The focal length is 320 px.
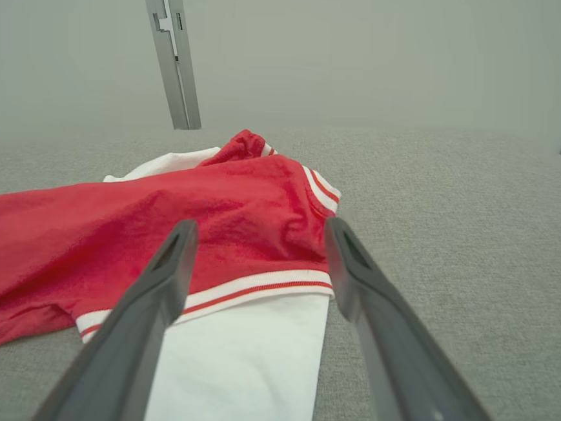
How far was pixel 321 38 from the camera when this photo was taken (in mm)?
685

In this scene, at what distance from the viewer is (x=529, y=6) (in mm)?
663

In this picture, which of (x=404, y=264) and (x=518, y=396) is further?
(x=404, y=264)

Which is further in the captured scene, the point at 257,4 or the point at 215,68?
the point at 215,68

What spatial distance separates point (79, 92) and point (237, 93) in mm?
398

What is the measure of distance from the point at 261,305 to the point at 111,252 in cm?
11.3

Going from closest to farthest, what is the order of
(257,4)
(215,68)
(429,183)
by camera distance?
(429,183), (257,4), (215,68)

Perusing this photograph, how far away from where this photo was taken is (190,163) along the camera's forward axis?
0.991 feet

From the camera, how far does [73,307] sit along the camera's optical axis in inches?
7.40

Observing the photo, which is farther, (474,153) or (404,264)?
(474,153)

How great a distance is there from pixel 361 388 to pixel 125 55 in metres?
0.798

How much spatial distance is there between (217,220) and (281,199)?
49mm

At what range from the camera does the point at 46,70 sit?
70.1 cm

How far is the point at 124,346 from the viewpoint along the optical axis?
62mm

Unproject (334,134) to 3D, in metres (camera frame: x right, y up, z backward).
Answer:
(0.073, 0.103, -0.441)

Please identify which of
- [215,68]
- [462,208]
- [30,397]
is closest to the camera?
[30,397]

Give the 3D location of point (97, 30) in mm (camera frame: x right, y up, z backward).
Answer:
(-409, 405, -660)

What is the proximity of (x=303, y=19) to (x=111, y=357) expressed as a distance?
0.745 metres

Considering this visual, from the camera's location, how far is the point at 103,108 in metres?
0.761

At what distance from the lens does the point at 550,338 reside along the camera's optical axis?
20.1 centimetres

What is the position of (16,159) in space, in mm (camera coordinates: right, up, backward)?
(-348, 68, -381)

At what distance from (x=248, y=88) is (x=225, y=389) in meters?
0.696

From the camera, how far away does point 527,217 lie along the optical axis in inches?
11.44
